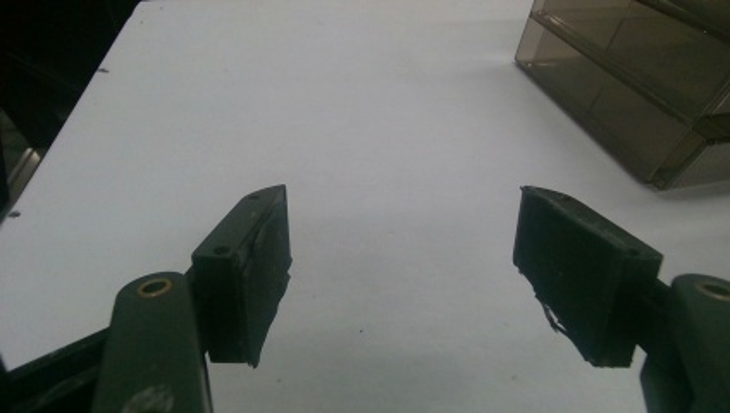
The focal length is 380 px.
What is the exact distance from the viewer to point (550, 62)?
0.828ft

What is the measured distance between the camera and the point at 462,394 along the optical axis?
119 millimetres

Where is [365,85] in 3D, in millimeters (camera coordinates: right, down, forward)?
(0, -82, 252)

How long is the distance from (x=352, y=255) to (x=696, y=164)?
17.5cm

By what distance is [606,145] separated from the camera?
219mm

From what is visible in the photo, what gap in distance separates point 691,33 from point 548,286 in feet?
0.561

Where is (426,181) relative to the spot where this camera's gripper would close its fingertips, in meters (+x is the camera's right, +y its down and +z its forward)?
(0.021, -0.015, 0.077)

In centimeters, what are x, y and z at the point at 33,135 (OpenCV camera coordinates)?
(-83.3, -18.0, 93.1)

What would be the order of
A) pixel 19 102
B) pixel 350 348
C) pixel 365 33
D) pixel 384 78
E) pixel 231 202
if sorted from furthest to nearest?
pixel 19 102
pixel 365 33
pixel 384 78
pixel 231 202
pixel 350 348

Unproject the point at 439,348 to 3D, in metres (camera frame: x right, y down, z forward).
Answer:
(0.026, 0.049, 0.129)

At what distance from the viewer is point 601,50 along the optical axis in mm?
215

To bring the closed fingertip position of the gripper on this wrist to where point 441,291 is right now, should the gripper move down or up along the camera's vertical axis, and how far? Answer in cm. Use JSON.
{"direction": "down", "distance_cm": 3.1}

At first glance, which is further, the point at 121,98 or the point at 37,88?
the point at 37,88

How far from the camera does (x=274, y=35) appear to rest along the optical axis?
29.4 cm

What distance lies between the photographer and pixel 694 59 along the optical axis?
0.568 feet

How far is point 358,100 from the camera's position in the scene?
238 millimetres

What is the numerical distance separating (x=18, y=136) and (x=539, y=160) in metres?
1.235

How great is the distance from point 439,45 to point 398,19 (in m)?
0.057

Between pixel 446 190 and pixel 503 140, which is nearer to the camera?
pixel 446 190

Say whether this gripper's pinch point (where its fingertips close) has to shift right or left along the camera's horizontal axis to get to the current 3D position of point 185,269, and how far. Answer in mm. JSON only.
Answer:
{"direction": "left", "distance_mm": 80}

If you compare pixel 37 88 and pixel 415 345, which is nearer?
pixel 415 345

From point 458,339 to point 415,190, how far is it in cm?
7.6

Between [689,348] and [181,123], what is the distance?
0.743ft

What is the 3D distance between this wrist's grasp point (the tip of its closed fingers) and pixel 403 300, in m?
0.045

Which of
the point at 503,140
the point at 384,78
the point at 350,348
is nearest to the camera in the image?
the point at 350,348

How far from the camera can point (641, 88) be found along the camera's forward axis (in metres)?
0.194

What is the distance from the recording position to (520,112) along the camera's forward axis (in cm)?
24.1
